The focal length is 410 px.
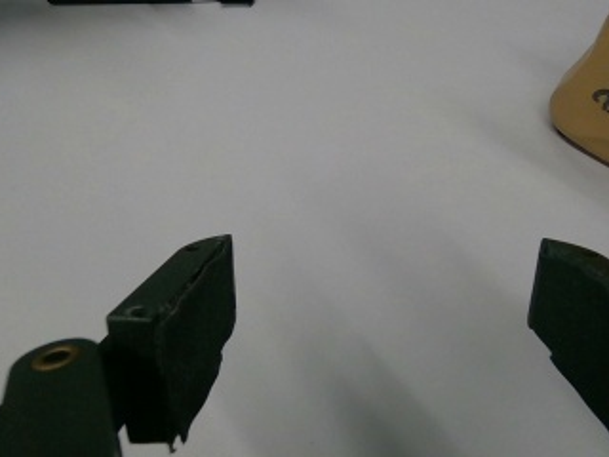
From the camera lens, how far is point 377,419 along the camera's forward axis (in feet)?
0.44

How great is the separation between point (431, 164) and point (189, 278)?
0.511 ft

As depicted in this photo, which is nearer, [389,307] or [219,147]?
[389,307]

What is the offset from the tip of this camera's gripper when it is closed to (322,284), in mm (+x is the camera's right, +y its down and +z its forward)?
(-11, 14, 57)

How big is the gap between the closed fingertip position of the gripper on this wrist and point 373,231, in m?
0.07

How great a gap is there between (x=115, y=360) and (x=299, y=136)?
17.4 centimetres

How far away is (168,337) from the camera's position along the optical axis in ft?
0.22

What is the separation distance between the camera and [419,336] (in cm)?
15.0

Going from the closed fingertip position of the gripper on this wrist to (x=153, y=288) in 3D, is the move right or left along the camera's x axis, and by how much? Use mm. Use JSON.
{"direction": "left", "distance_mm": 45}

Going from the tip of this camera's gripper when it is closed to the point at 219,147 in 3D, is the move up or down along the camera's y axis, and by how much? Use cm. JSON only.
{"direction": "up", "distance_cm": 5.2}

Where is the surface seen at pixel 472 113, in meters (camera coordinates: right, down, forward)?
(0.095, -0.065, 0.224)

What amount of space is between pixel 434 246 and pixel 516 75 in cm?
14.4

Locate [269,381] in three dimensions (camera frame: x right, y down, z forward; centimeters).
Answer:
(-1.2, 5.4, 14.7)

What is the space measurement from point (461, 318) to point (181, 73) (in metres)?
0.23

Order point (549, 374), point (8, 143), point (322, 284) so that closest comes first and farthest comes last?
point (549, 374)
point (322, 284)
point (8, 143)

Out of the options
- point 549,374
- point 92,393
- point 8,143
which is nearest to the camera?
point 92,393

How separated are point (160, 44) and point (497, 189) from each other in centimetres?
24.6

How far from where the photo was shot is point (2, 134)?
9.85 inches

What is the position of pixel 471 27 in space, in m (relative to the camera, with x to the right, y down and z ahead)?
(0.118, -0.142, 0.281)

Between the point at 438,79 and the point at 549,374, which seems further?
the point at 438,79

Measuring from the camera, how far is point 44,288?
0.18 meters

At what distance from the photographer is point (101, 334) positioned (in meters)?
0.17

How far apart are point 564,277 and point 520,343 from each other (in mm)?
75

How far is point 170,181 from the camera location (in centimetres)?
21.3

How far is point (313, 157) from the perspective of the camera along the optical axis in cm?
21.4

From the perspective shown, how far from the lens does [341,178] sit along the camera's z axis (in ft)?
0.67

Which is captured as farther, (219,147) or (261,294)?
(219,147)
